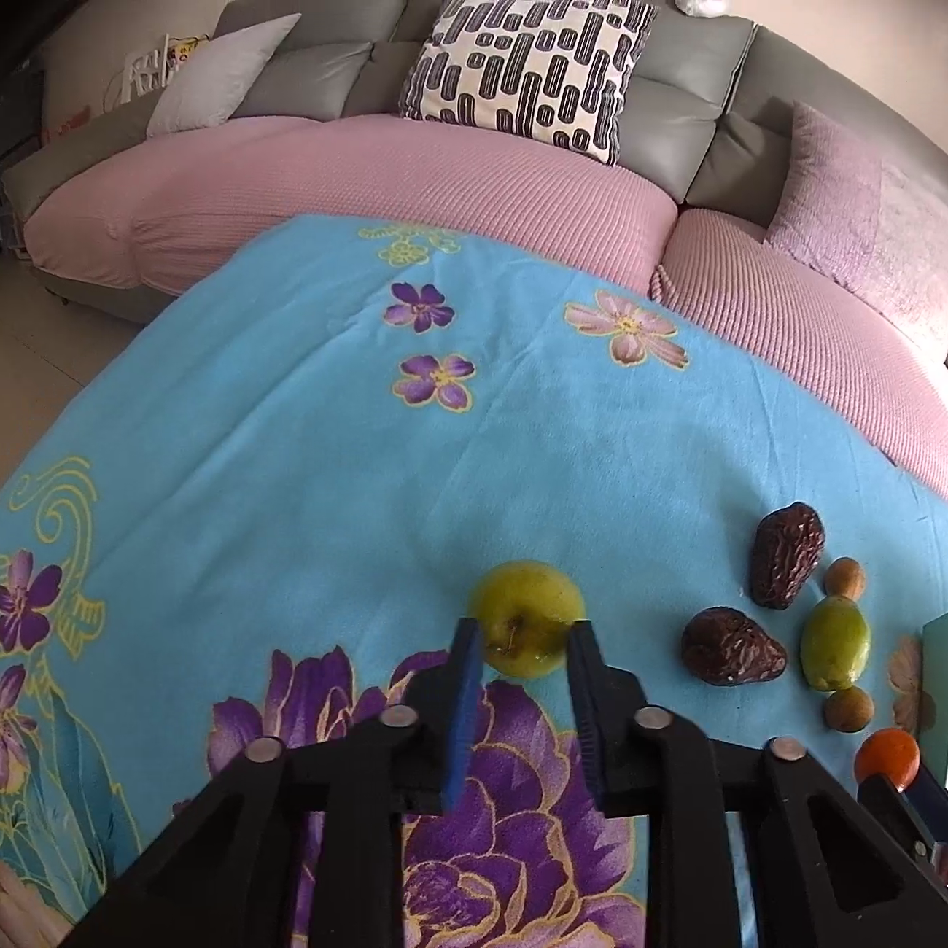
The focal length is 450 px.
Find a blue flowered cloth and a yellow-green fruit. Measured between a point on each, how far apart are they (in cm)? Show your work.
Blue flowered cloth: at (266, 515), depth: about 16.0 cm
Yellow-green fruit: at (526, 607), depth: about 13.7 cm
Difference in the image plane: about 10.8 cm
Depth difference = 16.0 - 13.7 = 2.3 cm
Total distance = sqrt(difference in the image plane^2 + depth difference^2) = sqrt(10.8^2 + 2.3^2) = 11.0 cm
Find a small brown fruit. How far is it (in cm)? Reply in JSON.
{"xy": [849, 709], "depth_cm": 15.6}
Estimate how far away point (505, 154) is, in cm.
45.8
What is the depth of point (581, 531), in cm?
19.2
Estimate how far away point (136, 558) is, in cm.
13.2
